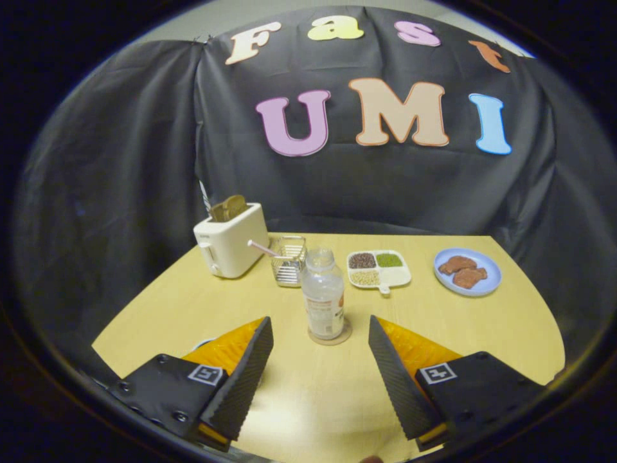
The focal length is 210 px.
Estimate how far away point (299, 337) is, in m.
0.348
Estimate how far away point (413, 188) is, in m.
0.712
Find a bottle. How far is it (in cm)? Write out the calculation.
Location: (323, 296)
Endpoints: (303, 294), (343, 294)
Size in the image = 343 - 303 = 40 px
Actual size ≈ 5.6 cm
Distance from the camera = focal length * actual size / size in the image = 210 * 5.6 / 40 = 29.4 cm
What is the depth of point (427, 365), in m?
0.076
